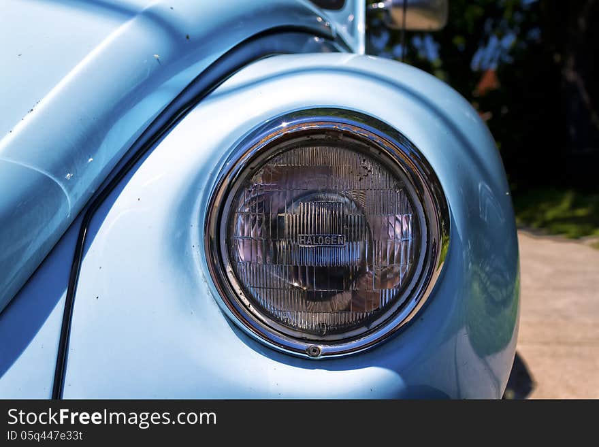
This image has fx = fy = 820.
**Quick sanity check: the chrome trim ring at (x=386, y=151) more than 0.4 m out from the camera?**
Yes.

